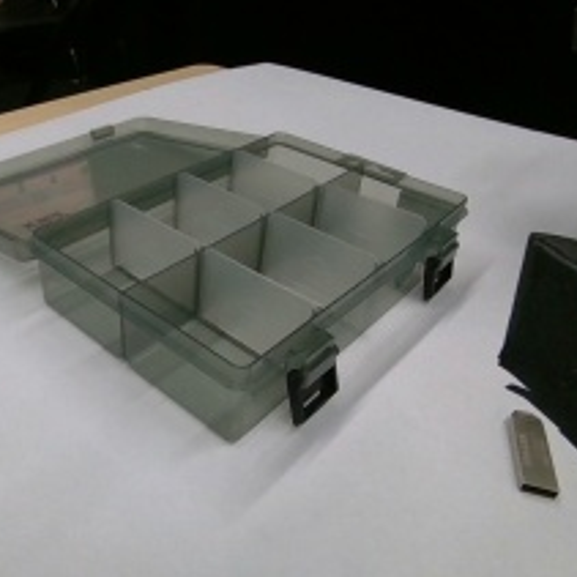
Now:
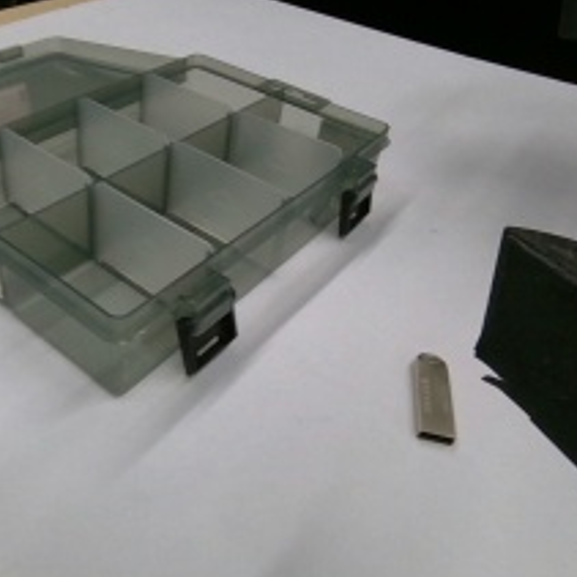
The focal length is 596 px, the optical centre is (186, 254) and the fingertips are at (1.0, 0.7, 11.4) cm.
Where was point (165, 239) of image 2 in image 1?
[269, 299]
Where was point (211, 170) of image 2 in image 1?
[306, 238]
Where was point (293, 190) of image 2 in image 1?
[385, 255]
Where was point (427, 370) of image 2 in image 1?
[524, 426]
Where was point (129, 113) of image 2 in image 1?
[221, 185]
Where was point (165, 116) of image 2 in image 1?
[254, 188]
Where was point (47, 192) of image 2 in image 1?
[153, 257]
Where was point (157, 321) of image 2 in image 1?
[269, 372]
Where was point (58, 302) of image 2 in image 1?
[178, 350]
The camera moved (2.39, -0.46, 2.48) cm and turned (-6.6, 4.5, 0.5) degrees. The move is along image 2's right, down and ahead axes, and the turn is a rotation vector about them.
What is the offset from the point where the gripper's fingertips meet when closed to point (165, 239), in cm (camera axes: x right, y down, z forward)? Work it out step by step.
Match in image 1: (269, 299)
Lens distortion: small
Without the rotation = (269, 299) rotated by (6.6, -4.5, -0.5) degrees = (222, 230)
Shift in x = 222 − 165 = 57 px
Pixels from centre = 222 − 186 = 36 px
Depth = (focal length × move right − pixels from centre × move ahead) / shift = (596 × 2.39 − 36 × 2.48) / 57 = (1424.44 − 89.28) / 57 = 1335.16 / 57 = 23.4 cm
Right of the camera = (x − centre x) × depth / focal length = (165 − 186) × 23.4 / 596 = -0.8 cm
Down from the camera = (y − centre y) × depth / focal length = (239 − 254) × 23.4 / 596 = -0.6 cm
Offset = (right, down, depth) − fingertips = (-0.8, -0.6, 23.4) − (1.0, 0.7, 11.4) = (-1.8, -1.3, 12.0) cm
Is that point where the fingertips would close? no
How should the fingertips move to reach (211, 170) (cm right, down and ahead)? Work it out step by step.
Match in image 1: (306, 238)
Lens distortion: small
Without the rotation = (306, 238) rotated by (6.6, -4.5, -0.5) degrees = (258, 169)
Shift in x = 258 − 211 = 47 px
Pixels from centre = 258 − 186 = 72 px
Depth = (focal length × move right − pixels from centre × move ahead) / shift = (596 × 2.39 − 72 × 2.48) / 47 = (1424.44 − 178.56) / 47 = 1245.88 / 47 = 26.5 cm
Right of the camera = (x − centre x) × depth / focal length = (211 − 186) × 26.5 / 596 = 1.1 cm
Down from the camera = (y − centre y) × depth / focal length = (170 − 254) × 26.5 / 596 = -3.7 cm
Offset = (right, down, depth) − fingertips = (1.1, -3.7, 26.5) − (1.0, 0.7, 11.4) = (0.1, -4.4, 15.1) cm
Is that point where the fingertips would close? no
